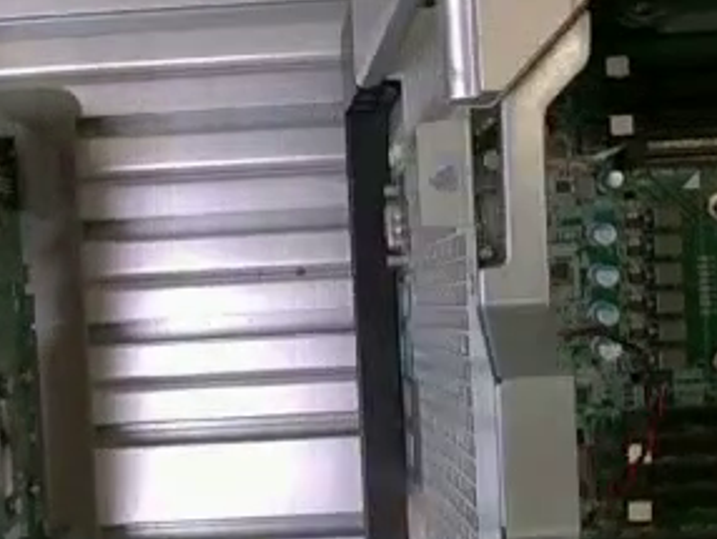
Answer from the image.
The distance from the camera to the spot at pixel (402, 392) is 36.1 cm.
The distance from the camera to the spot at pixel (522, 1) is 22.4 cm.
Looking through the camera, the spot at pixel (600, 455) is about 37.0 cm away.
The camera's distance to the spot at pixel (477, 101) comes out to 23.2 cm.
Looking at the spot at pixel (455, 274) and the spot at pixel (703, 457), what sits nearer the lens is the spot at pixel (455, 274).
